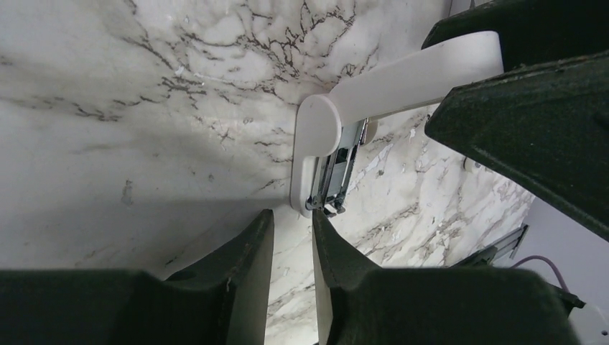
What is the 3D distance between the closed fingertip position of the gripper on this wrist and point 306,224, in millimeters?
28

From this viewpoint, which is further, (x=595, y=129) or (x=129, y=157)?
(x=129, y=157)

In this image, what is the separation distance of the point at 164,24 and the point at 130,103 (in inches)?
1.01

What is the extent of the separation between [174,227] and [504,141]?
115mm

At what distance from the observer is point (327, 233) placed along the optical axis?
0.354 feet

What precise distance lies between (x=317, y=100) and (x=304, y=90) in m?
0.01

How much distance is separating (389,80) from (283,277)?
0.415ft

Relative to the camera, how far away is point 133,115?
0.314 feet

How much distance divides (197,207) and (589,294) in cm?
85.5

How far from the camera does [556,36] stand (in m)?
0.11

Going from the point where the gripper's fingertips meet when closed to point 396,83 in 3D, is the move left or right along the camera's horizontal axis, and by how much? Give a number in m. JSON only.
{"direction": "right", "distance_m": 0.037}

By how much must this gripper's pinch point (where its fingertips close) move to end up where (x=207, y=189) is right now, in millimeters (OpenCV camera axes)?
(-32, -14, -25)

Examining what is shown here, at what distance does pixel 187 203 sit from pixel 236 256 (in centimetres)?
4.5

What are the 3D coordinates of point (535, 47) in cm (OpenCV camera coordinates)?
(8.2, -4.6, 11.1)

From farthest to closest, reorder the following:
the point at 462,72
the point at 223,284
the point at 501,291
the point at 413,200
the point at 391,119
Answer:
1. the point at 413,200
2. the point at 391,119
3. the point at 462,72
4. the point at 223,284
5. the point at 501,291

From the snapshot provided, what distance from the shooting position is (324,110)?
0.407 feet

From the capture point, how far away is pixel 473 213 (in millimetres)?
396

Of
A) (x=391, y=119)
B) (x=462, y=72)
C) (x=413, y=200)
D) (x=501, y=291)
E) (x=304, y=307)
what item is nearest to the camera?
(x=501, y=291)

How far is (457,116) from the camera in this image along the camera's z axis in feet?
0.26

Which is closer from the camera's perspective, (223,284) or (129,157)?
(223,284)

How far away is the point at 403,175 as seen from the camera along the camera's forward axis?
0.23m

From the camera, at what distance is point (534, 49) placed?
111mm

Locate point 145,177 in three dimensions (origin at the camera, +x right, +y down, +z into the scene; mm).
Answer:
(-55, 1, 106)

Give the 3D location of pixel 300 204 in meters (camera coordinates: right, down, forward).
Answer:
(-0.003, 0.014, 0.150)

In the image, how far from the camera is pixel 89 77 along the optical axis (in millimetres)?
85

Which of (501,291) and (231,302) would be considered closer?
(501,291)

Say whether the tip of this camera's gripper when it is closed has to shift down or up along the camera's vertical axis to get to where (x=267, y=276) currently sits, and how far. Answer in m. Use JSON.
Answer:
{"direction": "down", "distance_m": 0.021}
